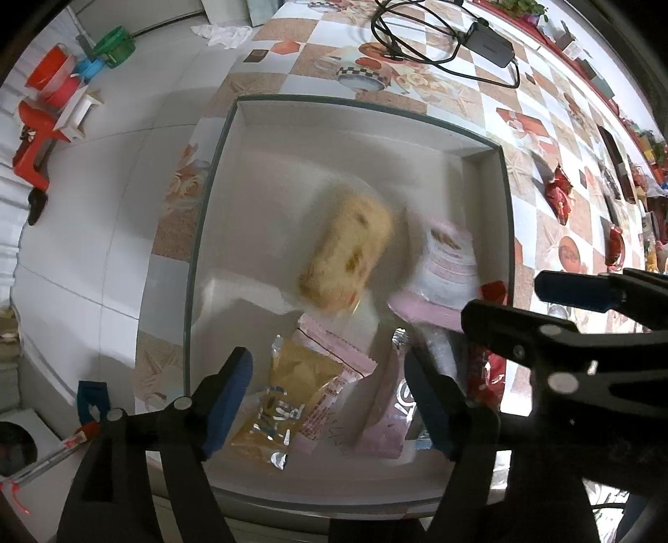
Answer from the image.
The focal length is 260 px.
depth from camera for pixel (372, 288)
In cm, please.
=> 17.2 centimetres
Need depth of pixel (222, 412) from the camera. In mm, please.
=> 75 millimetres
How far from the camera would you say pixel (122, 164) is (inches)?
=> 28.5 inches
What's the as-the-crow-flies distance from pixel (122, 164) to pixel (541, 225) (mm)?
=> 1272 millimetres
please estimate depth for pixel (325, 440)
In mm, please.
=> 165 millimetres
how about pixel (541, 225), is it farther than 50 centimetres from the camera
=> Nope
